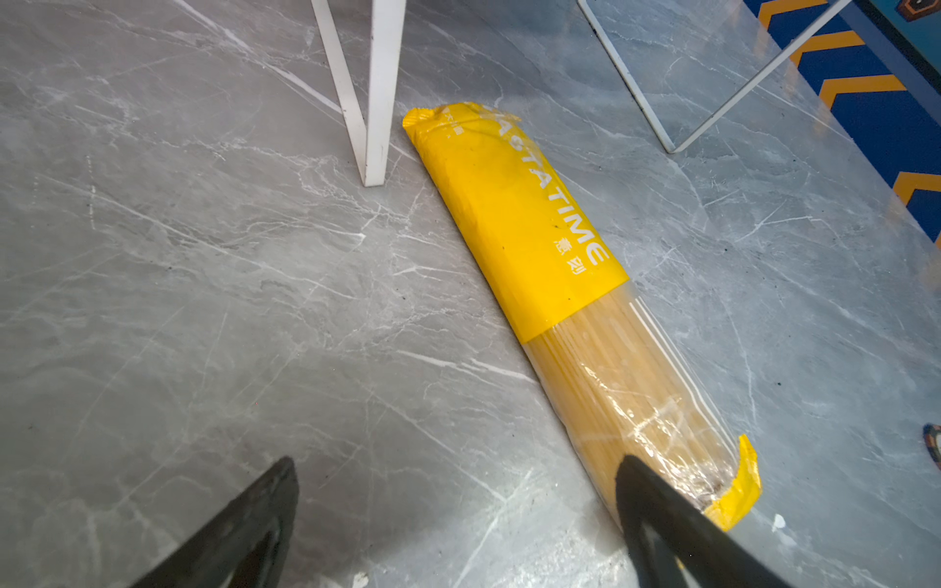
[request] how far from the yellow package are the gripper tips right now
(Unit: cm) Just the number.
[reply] 11.0
